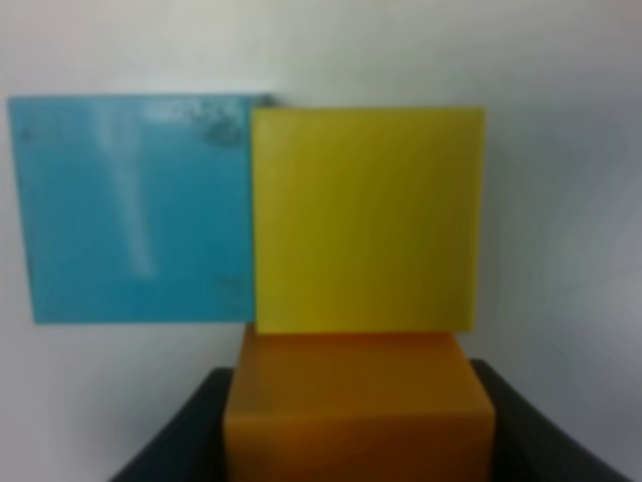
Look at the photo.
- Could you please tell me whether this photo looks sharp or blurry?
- Somewhat blurry
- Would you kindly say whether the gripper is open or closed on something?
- Closed on a block
- Let me know the depth of point (x=180, y=25). (Unit: millimeters)
- 154 mm
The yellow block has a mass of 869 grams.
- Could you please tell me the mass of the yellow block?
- 869 grams
- So how far away from us is the yellow block at (x=366, y=215) in this picture? (Unit: millimeters)
- 119 mm
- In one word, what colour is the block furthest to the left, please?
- Blue
- Checking: how far is the blue block at (x=135, y=206) from my camera right now? (Unit: millimeters)
- 124 mm
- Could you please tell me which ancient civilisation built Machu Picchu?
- The Inca
- What's the distance between point (x=215, y=216) and the blue block at (x=135, y=206)? (Unit: millimeters)
- 16 mm
